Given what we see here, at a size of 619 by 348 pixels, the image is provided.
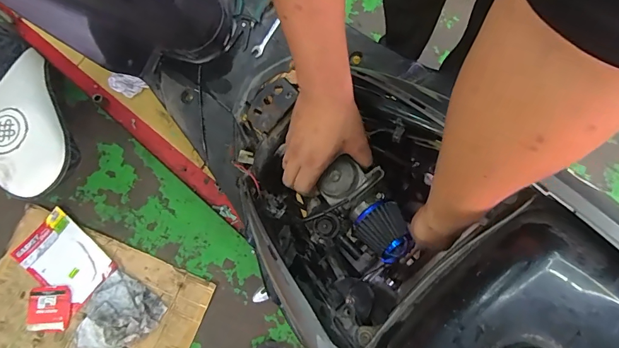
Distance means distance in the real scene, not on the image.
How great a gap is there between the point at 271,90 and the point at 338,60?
13.7 cm

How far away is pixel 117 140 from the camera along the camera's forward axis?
4.021 feet

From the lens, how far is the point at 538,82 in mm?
181

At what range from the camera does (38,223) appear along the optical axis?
1193 millimetres

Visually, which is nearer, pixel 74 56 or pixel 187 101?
pixel 187 101

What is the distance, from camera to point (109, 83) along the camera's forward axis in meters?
1.05

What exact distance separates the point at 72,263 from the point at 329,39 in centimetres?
113.2

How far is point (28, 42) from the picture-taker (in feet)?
3.63

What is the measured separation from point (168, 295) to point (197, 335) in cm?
14.3

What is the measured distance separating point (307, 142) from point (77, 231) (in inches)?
40.40

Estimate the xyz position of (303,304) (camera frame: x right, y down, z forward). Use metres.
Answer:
(-0.005, 0.137, 0.400)

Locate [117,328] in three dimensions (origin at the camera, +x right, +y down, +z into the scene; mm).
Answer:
(-534, 431, 1083)

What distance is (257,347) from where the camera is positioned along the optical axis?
3.531ft

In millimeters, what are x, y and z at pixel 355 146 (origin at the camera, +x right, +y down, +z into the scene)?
(57, -33, 460)

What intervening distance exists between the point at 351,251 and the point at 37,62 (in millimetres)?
1053

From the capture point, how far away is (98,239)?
3.834ft

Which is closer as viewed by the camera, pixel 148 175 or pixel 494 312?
pixel 494 312

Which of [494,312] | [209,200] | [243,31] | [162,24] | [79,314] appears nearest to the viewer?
[494,312]

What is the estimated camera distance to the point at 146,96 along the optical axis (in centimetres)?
105.4

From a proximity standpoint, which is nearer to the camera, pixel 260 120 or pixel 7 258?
pixel 260 120

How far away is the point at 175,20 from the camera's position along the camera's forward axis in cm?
70.5

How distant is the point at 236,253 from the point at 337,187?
28.60 inches

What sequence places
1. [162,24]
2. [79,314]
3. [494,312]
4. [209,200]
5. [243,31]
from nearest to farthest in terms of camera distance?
[494,312] → [162,24] → [243,31] → [209,200] → [79,314]
